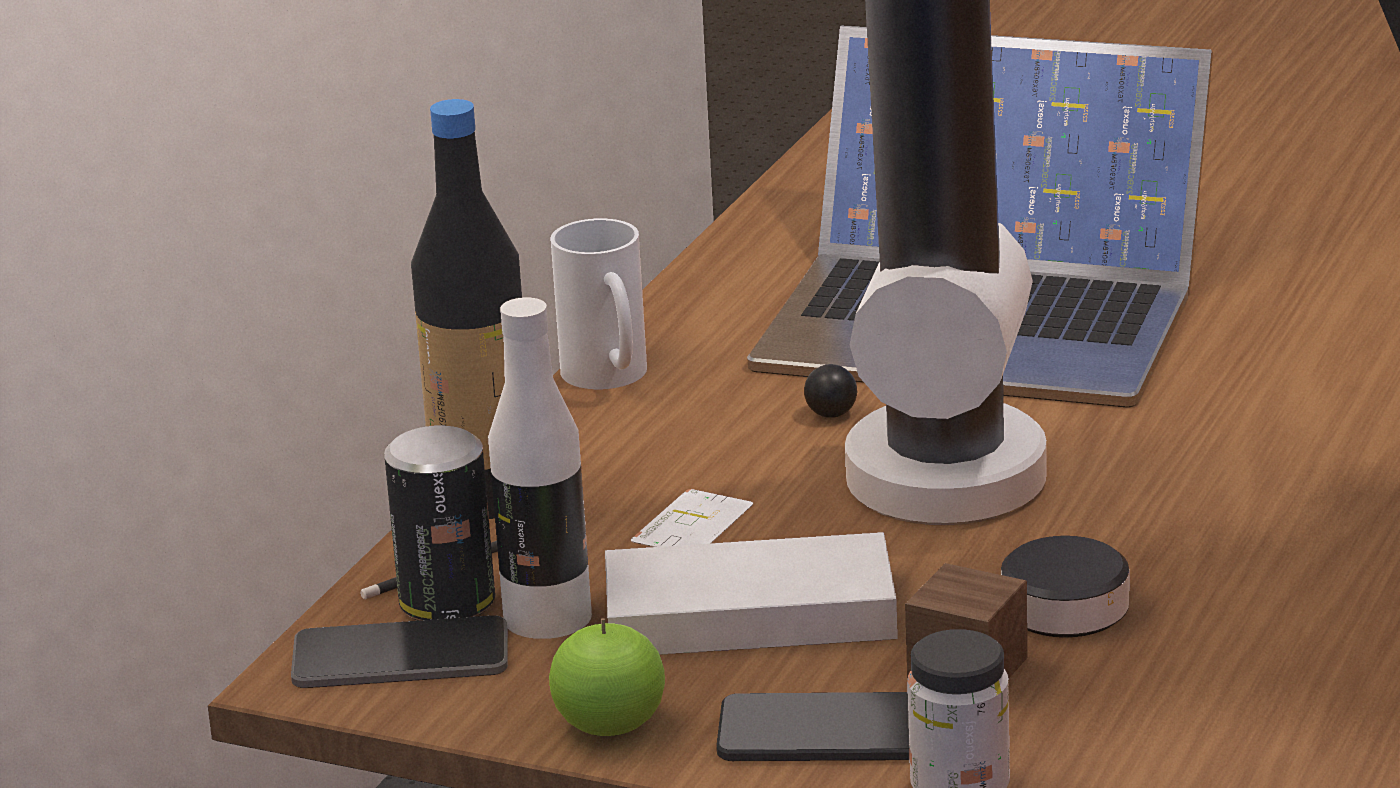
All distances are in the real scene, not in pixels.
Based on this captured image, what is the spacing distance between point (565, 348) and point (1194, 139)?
52.8 centimetres

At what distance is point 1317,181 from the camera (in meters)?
3.069

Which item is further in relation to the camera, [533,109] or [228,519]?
[533,109]

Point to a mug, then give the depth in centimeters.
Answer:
(599, 303), 274.5 centimeters

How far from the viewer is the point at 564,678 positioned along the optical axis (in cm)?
229.2

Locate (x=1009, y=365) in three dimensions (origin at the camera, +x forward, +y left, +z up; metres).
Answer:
(2.751, -0.234, 0.022)

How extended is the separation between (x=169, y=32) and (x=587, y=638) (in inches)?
32.55

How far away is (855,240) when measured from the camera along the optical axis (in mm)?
2947

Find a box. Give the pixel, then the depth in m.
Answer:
(754, 593), 2.413 m

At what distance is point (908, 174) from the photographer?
247.0 cm

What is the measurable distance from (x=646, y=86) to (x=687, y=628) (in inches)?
57.21

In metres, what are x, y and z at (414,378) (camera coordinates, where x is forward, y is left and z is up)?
(3.379, 0.265, 0.014)

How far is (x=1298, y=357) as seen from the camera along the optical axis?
2.766 metres

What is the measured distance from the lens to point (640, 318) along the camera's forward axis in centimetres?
277.4

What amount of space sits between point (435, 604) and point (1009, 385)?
0.516m

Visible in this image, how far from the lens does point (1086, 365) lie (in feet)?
9.004

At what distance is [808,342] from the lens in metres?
2.805

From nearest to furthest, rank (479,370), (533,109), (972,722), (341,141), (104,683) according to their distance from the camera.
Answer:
(972,722), (479,370), (104,683), (341,141), (533,109)

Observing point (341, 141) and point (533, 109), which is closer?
point (341, 141)
